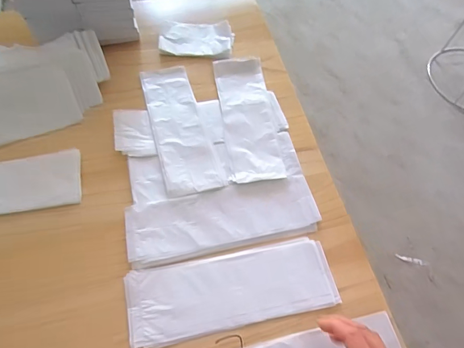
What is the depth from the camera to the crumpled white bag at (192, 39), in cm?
64.8
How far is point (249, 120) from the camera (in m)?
0.57
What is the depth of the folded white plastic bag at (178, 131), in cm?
56.2
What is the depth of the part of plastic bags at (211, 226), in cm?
49.0
